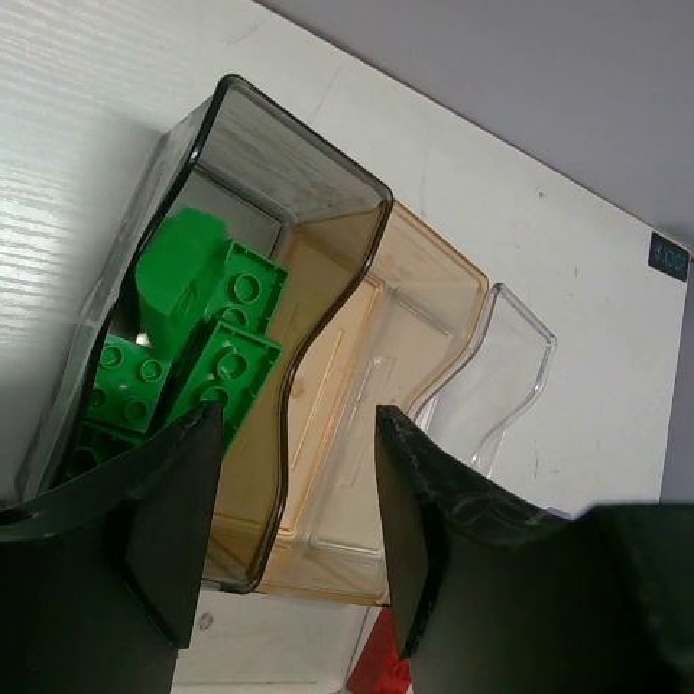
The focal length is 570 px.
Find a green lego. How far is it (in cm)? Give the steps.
Location: (227, 367)
Endpoints: (181, 362), (255, 399)
Span in pixels = sqrt((255 - 181)**2 + (399 - 362)**2) = 83 px
Real span ~ 3.3 cm
Depth = focal length * real span / span in pixels = 570 * 3.3 / 83 = 22.7 cm
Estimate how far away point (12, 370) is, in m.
0.207
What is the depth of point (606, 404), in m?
0.520
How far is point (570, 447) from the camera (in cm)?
48.2
